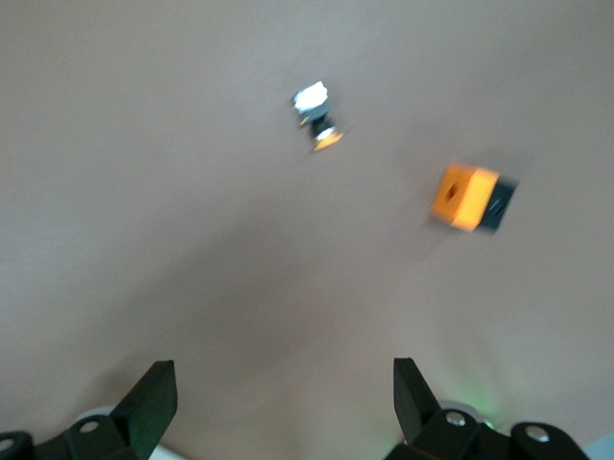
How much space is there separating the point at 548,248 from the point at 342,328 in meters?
0.35

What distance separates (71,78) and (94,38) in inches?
2.21

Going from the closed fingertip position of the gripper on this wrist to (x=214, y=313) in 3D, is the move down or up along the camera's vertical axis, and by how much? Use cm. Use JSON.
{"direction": "down", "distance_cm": 6.5}

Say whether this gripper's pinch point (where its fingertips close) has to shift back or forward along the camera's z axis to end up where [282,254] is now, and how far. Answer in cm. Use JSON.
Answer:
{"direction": "forward", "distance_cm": 38.4}

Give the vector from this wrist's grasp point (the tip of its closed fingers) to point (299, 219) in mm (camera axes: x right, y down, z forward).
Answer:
(-3, -76, 372)

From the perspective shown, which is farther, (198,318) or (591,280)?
(591,280)

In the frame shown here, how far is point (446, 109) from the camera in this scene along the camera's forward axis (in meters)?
0.51

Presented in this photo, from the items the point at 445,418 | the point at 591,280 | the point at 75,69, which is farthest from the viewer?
the point at 591,280

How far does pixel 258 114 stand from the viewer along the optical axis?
1.604ft

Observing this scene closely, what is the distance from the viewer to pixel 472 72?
50.3 centimetres

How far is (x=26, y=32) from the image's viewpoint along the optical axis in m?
0.43

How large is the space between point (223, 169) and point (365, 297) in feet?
0.95

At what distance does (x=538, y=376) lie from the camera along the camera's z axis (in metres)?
0.66

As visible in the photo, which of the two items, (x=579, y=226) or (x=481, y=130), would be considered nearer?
(x=481, y=130)

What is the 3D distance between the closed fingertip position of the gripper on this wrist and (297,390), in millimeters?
498

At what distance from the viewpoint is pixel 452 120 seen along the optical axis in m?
0.52

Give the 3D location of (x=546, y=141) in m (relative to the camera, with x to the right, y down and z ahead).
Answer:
(0.349, -0.133, 0.543)

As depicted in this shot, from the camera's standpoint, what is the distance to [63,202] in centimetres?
49.4

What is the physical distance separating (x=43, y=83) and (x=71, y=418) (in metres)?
0.50

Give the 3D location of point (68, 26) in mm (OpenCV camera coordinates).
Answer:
(-287, -245, 438)

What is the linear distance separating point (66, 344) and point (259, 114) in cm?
44.4

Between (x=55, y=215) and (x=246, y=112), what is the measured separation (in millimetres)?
294

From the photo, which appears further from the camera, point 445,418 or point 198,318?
point 198,318

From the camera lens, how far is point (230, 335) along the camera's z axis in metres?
0.58

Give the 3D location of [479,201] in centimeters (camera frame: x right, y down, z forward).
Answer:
(21.9, -3.9, 47.8)

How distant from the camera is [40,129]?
1.531 ft

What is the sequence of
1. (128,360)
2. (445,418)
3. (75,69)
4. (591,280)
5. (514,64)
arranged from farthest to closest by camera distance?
(591,280) → (128,360) → (514,64) → (75,69) → (445,418)
